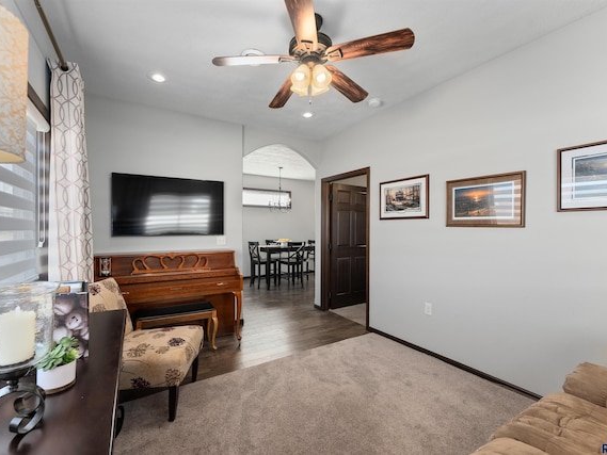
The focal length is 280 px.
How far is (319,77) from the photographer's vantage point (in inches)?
70.1

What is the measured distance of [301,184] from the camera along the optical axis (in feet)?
26.4

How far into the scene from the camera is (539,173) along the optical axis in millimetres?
2162

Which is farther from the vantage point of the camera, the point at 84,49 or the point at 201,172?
the point at 201,172

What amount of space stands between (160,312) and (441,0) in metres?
3.38

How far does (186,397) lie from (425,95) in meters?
3.53

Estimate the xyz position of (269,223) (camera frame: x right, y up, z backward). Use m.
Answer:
(-0.95, 0.11, -7.51)

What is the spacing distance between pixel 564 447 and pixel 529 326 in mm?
1361

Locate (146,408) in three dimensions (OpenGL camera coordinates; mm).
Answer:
(-1142, -1314, -1961)

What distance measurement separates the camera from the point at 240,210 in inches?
144

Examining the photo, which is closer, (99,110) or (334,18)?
(334,18)

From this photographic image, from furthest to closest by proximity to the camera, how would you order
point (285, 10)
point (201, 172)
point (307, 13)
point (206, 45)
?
point (201, 172) → point (206, 45) → point (285, 10) → point (307, 13)

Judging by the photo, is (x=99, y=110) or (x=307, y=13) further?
(x=99, y=110)

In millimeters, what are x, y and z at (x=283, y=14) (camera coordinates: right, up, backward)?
(-137, 1373, -1784)

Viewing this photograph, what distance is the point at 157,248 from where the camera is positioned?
317 cm

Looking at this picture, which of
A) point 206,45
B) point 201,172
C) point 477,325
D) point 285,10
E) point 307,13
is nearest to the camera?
point 307,13

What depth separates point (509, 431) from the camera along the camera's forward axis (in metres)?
1.21

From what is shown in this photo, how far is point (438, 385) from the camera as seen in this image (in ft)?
7.70

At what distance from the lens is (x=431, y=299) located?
2867 mm

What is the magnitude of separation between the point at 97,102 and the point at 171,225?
149cm

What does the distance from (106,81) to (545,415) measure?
3934 millimetres

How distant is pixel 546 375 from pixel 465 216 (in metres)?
1.32

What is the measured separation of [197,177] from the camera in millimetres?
3397
